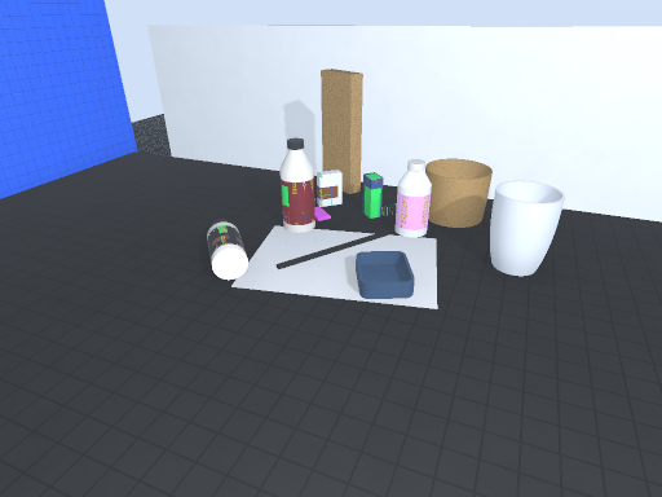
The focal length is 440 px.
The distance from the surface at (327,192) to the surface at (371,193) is 110 mm.
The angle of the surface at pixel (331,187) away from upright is 0 degrees.
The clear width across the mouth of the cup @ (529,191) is 88 mm.
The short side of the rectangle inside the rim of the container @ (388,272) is 70 mm.
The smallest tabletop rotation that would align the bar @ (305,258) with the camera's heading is 58 degrees.
